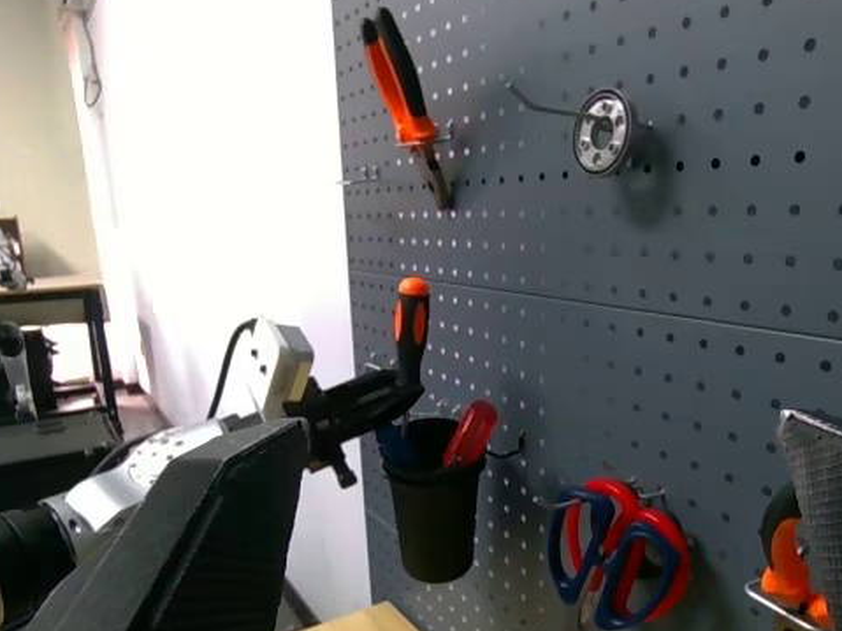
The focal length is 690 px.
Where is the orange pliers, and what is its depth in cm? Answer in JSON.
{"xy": [391, 62], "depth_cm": 48.7}
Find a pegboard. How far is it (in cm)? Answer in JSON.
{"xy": [825, 239], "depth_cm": 32.2}
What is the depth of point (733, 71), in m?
0.35
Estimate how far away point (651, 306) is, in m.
0.42
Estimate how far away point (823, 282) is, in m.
0.33
